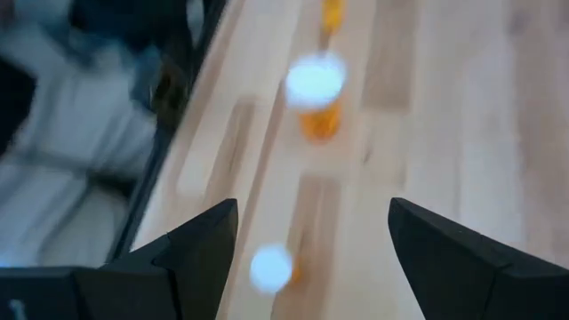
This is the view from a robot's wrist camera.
**Question:** Quick one: lateral offset from the jaws to the white cap at x=271, y=263?
[A] 0.8 inches left
[B] 0.8 inches right
**Answer:** A

**Question:** What is the depth gap between the gripper fingertips and the bottle at x=315, y=81, along the approach direction only?
[A] 10.7 inches
[B] 5.3 inches
**Answer:** B

**Question:** Is moving up or moving down in the wrist cam view what aims the gripper at the white cap at x=271, y=263?
[A] up
[B] down
**Answer:** B

